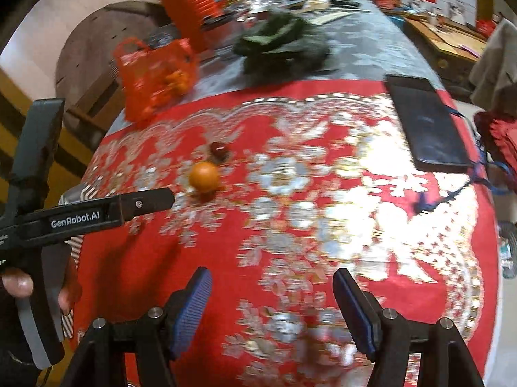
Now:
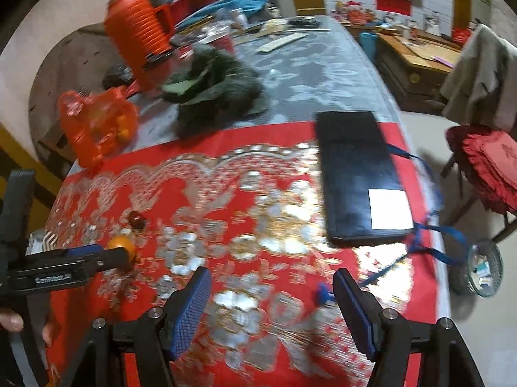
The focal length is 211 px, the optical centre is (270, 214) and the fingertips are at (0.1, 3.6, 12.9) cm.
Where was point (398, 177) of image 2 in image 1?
[455, 128]
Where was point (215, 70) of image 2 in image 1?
[296, 28]
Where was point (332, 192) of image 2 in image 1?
[412, 130]
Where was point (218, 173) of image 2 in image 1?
[308, 111]
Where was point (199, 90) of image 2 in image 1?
[280, 43]
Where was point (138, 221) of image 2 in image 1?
[221, 152]
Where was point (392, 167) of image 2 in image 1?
[450, 120]
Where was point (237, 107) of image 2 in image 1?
[310, 63]
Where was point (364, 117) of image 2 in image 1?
[423, 82]
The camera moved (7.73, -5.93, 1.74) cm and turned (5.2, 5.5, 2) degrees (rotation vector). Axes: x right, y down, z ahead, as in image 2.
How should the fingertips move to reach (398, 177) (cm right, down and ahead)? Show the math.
Same point in image 1: (455, 128)
Lens distortion: too large to triangulate
Estimated depth ≈ 17.0 cm
Right of the camera ≈ 12.0 cm
Down from the camera ≈ -3.5 cm
From the fingertips = (right, down, depth) − fingertips = (12.0, -3.5, 17.0) − (0.1, 3.6, 12.9) = (11.9, -7.1, 4.1) cm
Between the fingers? no
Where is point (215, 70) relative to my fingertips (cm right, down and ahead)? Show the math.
Same point in image 1: (296, 28)
Lens distortion: too large to triangulate
Estimated depth ≈ 21.8 cm
Right of the camera ≈ -7.1 cm
Down from the camera ≈ -18.6 cm
From the fingertips = (right, down, depth) − fingertips = (-7.1, -18.6, 21.8) − (0.1, 3.6, 12.9) = (-7.2, -22.2, 8.9) cm
Between the fingers? no
